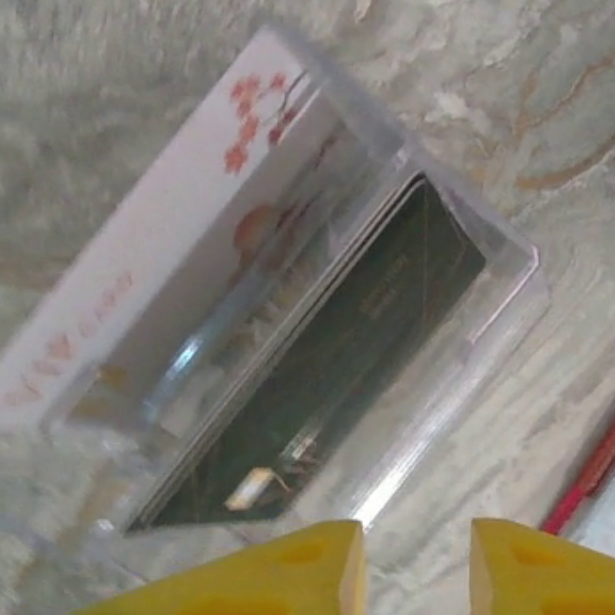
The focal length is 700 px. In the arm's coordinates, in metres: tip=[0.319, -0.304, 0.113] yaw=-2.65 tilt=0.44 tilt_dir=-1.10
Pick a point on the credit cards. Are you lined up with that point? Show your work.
Credit cards: at (247, 322)
Spot straight below the gripper: (412, 423)
Gap right in the image: about -0.043 m
Gap up in the image: about 0.028 m
Image right, in the arm's axes = (cos(yaw), sin(yaw)) = (cos(-2.65), sin(-2.65)) = (-0.882, -0.472)
Image up, in the arm's axes = (-sin(yaw), cos(yaw)) = (0.472, -0.882)
Move = gap right * image right + gap up * image up = -0.043 * (-0.882, -0.472) + 0.028 * (0.472, -0.882) = (0.051, -0.004) m
Goal = tip + move = (0.319, -0.304) + (0.051, -0.004) = (0.370, -0.308) m
Distance to move = sqrt(0.051^2 + (-0.004)^2) = 0.051 m
Lined up (within 0.02 m)? 0.051 >= 0.02, so no
